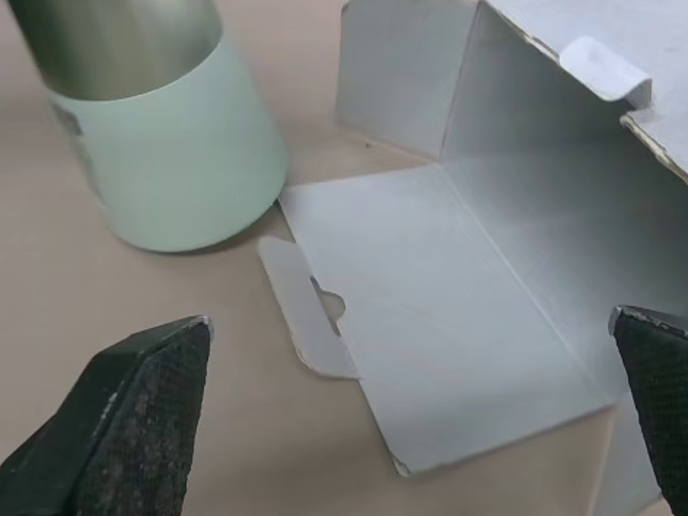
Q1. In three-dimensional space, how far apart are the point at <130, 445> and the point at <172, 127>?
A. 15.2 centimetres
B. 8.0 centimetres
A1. A

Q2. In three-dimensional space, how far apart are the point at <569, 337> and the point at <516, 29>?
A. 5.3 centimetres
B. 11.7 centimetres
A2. B

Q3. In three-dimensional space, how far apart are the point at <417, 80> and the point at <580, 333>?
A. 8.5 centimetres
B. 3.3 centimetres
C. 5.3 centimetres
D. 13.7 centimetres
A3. D

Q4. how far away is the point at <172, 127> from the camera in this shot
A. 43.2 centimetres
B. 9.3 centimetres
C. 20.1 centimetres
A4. C

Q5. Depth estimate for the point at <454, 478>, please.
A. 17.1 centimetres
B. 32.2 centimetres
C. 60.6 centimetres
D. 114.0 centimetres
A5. A

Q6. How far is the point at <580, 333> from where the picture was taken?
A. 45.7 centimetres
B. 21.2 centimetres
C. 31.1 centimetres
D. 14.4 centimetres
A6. B

